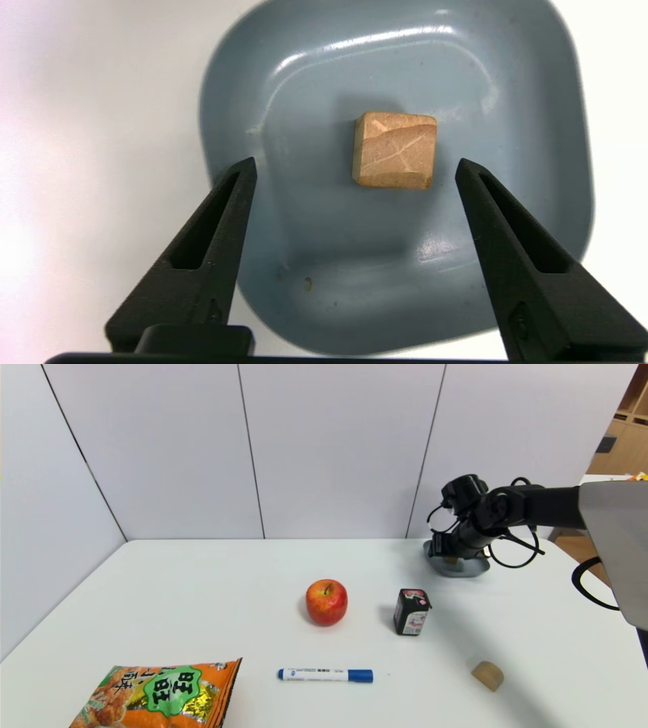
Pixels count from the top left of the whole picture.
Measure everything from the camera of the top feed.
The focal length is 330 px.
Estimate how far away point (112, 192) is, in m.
0.143
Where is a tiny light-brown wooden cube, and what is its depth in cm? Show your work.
Location: (395, 149)
Edges: (391, 187), (397, 113)
Size in pixels = √((397 - 391)² + (187 - 113)²) = 74 px
Physical size ≈ 2.6 cm
Depth = focal length × physical size / size in pixels = 330 × 2.6 / 74 = 11.6 cm
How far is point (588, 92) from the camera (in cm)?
14.7
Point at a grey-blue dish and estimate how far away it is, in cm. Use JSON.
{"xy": [531, 101], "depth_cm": 13.4}
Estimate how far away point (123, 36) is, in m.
0.138
